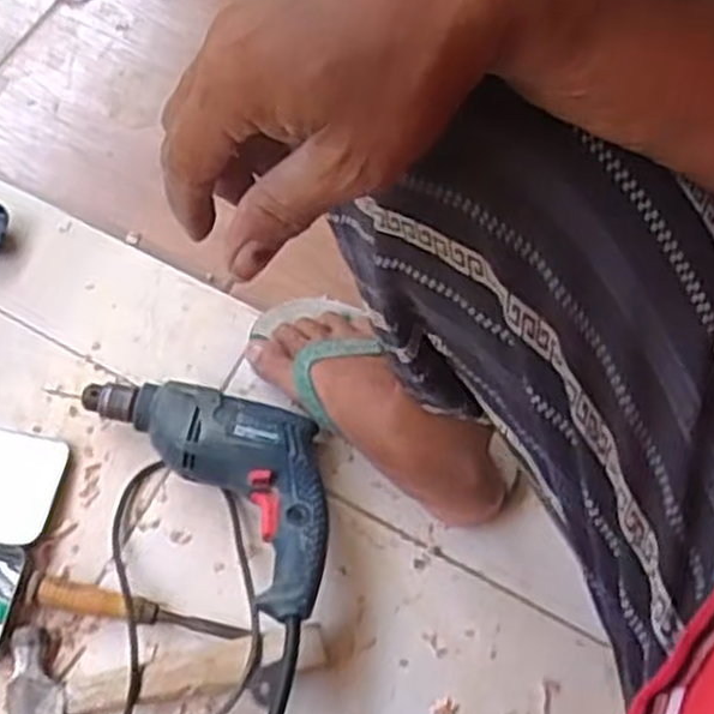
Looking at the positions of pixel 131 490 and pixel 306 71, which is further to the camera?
pixel 131 490

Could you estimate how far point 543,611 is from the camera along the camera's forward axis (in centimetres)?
79.5

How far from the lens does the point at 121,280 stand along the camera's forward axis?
91.0 cm

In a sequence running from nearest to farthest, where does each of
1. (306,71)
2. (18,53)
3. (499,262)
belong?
(306,71) → (499,262) → (18,53)

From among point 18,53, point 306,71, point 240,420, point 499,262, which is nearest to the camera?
point 306,71

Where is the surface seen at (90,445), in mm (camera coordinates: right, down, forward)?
(-243, 78, 845)

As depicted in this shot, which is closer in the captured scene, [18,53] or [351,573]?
[351,573]

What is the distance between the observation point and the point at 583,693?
0.77 m

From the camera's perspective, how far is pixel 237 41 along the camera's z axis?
0.981ft

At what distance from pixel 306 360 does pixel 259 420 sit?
0.222ft

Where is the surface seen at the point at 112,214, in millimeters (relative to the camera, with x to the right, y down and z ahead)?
(-269, -159, 997)

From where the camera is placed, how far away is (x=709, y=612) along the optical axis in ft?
1.29

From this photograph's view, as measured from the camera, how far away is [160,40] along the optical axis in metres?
1.09

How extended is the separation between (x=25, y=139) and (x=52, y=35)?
16.2 centimetres

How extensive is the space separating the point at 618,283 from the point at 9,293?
2.256ft

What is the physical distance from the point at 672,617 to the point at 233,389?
1.729 ft

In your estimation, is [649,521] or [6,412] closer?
[649,521]

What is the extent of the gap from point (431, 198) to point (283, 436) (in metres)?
0.43

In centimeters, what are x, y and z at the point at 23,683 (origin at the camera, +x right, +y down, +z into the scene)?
(-26.4, 25.4, 75.1)

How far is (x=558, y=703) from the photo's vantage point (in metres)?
0.77

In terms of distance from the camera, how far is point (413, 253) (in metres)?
0.42

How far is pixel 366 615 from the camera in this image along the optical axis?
2.622 ft

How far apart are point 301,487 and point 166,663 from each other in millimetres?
172
